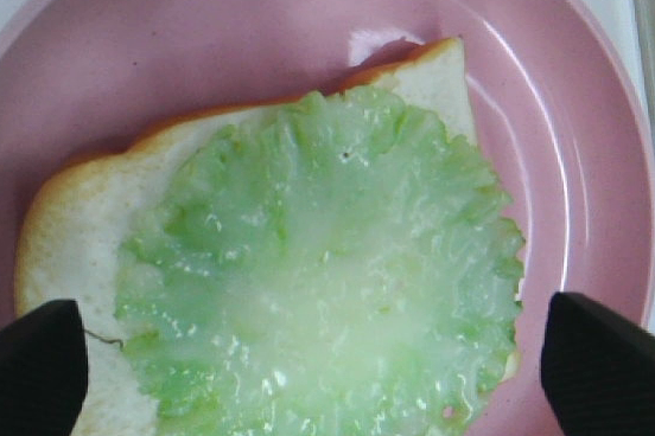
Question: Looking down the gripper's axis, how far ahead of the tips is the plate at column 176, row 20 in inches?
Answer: 2.3

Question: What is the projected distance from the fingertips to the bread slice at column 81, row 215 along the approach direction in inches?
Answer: 1.1

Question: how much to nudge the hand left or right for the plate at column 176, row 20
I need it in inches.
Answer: left 1.4

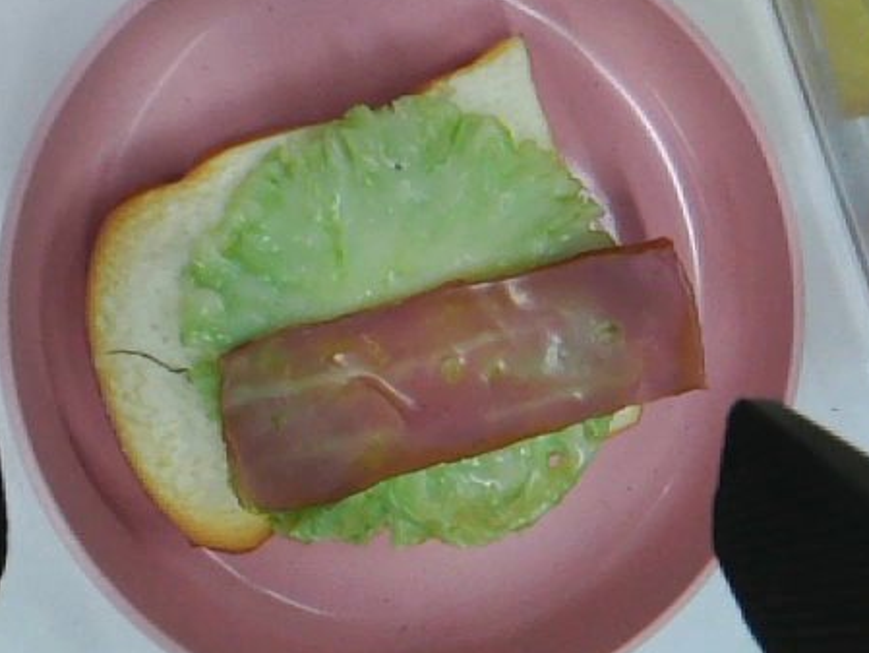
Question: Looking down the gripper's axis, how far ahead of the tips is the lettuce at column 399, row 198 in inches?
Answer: 5.1

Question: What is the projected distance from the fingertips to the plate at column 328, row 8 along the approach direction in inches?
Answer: 6.3

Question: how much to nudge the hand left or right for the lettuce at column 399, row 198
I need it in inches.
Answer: right 0.5

